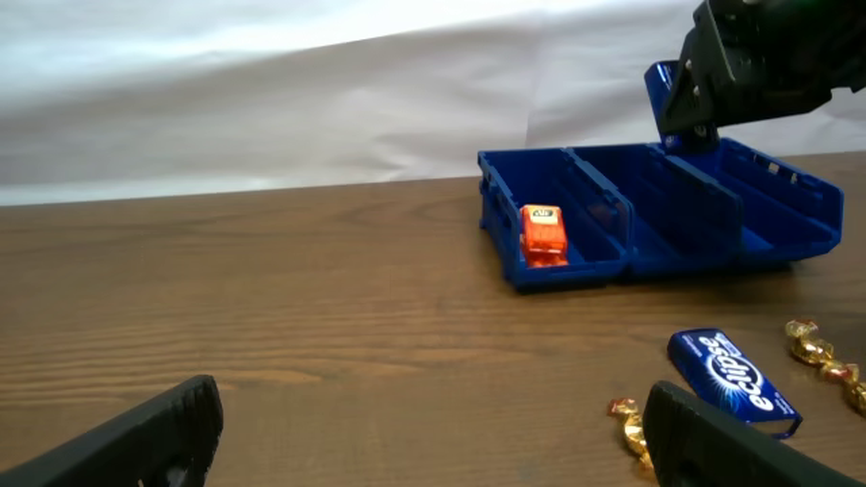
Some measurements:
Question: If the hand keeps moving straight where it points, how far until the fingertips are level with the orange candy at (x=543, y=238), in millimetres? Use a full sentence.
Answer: The remaining forward travel before the fingers are even with the orange candy at (x=543, y=238) is 299 millimetres.

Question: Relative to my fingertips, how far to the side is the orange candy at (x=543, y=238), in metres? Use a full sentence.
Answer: The side offset from the fingertips to the orange candy at (x=543, y=238) works out to 0.091 metres to the right.

